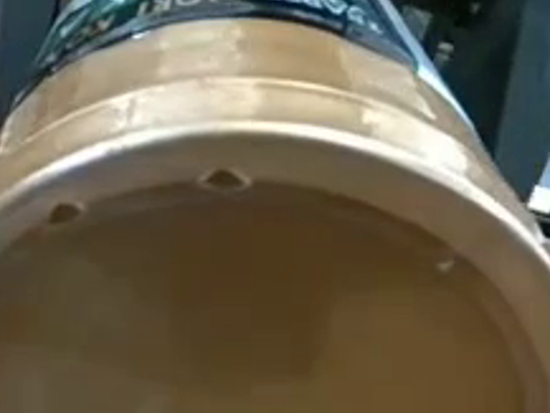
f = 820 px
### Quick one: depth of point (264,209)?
About 64 millimetres

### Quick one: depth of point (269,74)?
About 68 millimetres

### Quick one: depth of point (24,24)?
About 127 millimetres

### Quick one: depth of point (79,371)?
About 69 millimetres

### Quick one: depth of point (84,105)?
About 68 millimetres

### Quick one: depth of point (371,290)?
About 68 millimetres

